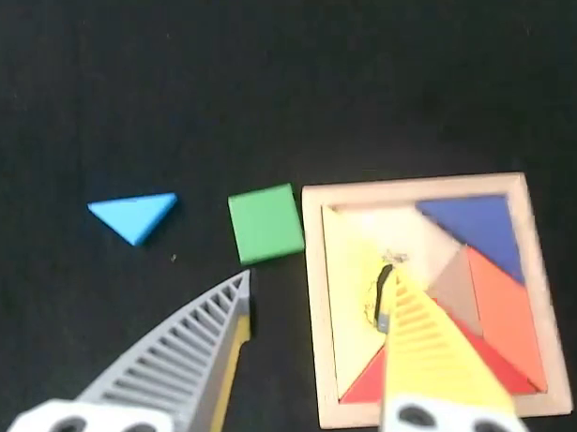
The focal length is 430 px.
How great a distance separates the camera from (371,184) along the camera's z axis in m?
0.233

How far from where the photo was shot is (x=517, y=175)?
236 mm

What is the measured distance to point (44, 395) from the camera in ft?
0.699

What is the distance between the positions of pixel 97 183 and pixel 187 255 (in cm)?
6.5

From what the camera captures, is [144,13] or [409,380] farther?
[144,13]

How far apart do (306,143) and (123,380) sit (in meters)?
0.178

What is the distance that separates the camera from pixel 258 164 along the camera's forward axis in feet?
0.777

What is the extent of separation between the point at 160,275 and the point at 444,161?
0.543 ft

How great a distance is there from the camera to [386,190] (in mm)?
232

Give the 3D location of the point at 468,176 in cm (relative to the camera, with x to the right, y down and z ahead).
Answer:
(9.8, -2.1, 23.5)

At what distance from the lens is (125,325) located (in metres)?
0.220

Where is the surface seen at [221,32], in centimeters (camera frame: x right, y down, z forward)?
(-4.0, -11.0, 25.3)

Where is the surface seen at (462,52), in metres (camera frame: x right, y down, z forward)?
(0.101, -0.096, 0.251)

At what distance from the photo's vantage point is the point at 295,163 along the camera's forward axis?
9.34 inches

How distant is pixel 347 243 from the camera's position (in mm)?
226

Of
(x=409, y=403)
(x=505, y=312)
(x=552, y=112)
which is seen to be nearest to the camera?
(x=409, y=403)

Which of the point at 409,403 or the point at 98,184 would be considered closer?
the point at 409,403

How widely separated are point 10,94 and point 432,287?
26.1 centimetres

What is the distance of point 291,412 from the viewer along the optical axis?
8.38 inches

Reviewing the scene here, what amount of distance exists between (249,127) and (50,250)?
126mm

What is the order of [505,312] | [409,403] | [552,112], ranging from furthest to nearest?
1. [552,112]
2. [505,312]
3. [409,403]

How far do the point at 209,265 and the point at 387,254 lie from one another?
0.093 m

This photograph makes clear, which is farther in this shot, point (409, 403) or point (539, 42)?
point (539, 42)
